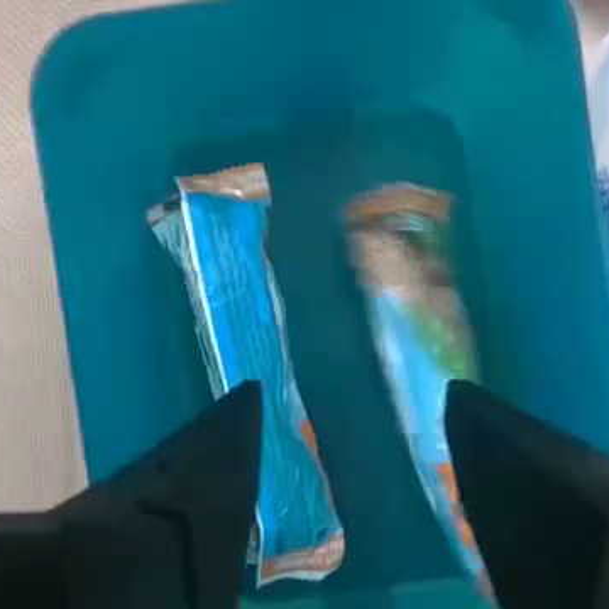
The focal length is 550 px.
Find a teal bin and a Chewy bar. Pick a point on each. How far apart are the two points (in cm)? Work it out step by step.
Teal bin: pixel (359, 92), depth ≈ 17.7 cm
Chewy bar: pixel (208, 225), depth ≈ 17.3 cm
Difference in the image plane ≈ 6.5 cm
Depth difference = 17.7 − 17.3 = 0.4 cm
Straight-line distance = √(difference in the image plane² + depth difference²) = √(6.5² + 0.4²) = 6.5 cm
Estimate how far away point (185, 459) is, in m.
0.072
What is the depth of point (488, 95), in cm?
17.0
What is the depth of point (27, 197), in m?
0.203
